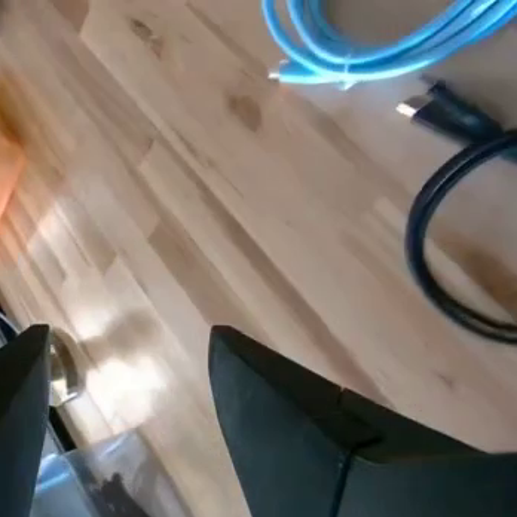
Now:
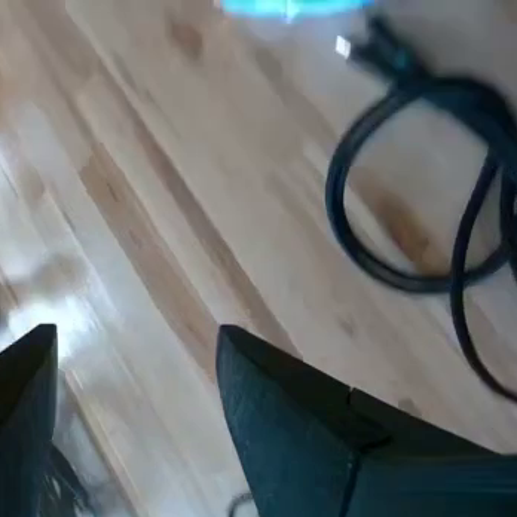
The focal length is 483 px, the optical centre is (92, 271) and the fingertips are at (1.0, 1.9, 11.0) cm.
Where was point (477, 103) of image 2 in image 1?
out of view
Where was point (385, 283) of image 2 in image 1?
[481, 334]
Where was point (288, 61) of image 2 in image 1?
[350, 126]
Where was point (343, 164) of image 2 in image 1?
[423, 213]
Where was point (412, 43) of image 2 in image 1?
[479, 102]
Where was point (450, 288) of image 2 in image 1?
out of view
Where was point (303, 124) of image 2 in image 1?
[373, 184]
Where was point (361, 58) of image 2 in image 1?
[426, 120]
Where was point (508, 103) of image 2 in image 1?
out of view
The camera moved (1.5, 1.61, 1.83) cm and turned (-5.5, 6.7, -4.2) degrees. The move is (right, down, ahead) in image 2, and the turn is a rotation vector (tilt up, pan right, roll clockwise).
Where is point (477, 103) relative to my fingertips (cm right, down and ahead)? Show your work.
In image 1: out of view, so can't triangulate
Depth by eye ≈ 21.3 cm
Right of the camera ≈ 17.2 cm
Down from the camera ≈ -7.5 cm
Offset = (right, down, depth) - fingertips = (17.2, -7.5, 21.3) - (1.0, 1.9, 11.0) = (16.2, -9.4, 10.3) cm
Is that point where the fingertips would close? no
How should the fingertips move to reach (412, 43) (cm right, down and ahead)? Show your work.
In image 1: (479, 102)
Lens distortion: small
Without the rotation = (479, 102) rotated by (5.5, -6.7, 4.2) degrees = (417, 91)
Disparity in y = 91 - 43 = 48 px
Pixels from centre = 91 - 271 = -180 px
Depth = (focal length × move down - pixels from centre × move ahead) / disparity = (483 × 1.61 - (-180) × 1.83) / 48 = (777.63 - (-329.4)) / 48 = 1107.03 / 48 = 23.1 cm
Right of the camera ≈ 15.5 cm
Down from the camera ≈ -11.1 cm
Offset = (right, down, depth) - fingertips = (15.5, -11.1, 23.1) - (1.0, 1.9, 11.0) = (14.5, -13.0, 12.1) cm
Is that point where the fingertips would close? no
